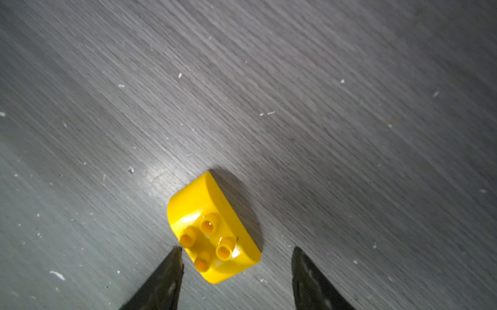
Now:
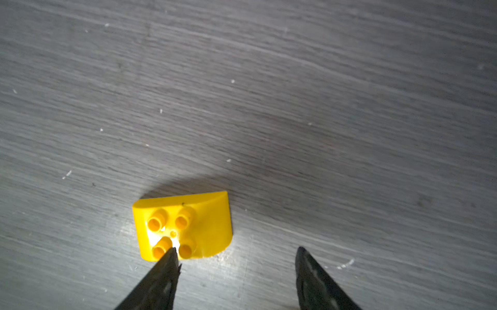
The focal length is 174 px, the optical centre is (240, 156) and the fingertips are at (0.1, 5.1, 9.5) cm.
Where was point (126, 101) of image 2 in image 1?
[398, 61]
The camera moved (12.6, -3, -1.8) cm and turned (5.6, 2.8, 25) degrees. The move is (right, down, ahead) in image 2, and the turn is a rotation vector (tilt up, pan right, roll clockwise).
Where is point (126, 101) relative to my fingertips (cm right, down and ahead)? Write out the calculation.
Same point in image 1: (398, 61)
Lens distortion: small
Without the rotation = (398, 61) rotated by (-5.6, -2.8, -25) degrees = (329, 35)
Shift in x = 329 - 126 = 203 px
Pixels from centre = 329 - 240 = 89 px
Depth = (focal length * move right - pixels from centre * move ahead) / shift = (174 * 12.6 - 89 * (-1.8)) / 203 = (2192.4 - (-160.2)) / 203 = 2352.6 / 203 = 11.6 cm
Right of the camera ≈ -7.6 cm
Down from the camera ≈ -3.4 cm
Offset = (right, down, depth) - fingertips = (-7.6, -3.4, 11.6) - (0.1, 5.1, 9.5) = (-7.7, -8.5, 2.1) cm
Is that point where the fingertips would close? no
